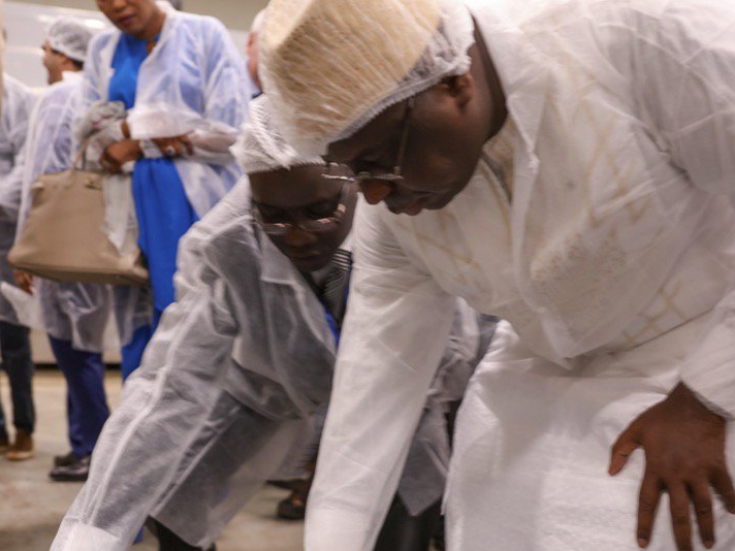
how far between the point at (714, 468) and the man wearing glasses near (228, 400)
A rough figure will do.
1.0m.
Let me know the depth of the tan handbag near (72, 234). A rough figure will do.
3.1m.
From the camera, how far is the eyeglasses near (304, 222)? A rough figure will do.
2.1m.
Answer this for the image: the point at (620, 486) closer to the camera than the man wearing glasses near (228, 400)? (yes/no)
Yes.
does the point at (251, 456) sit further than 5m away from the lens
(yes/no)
No.
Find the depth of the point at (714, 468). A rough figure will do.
1.6m.
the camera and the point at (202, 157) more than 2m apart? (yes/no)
Yes.
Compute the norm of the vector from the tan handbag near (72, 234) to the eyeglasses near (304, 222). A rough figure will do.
1.2m.
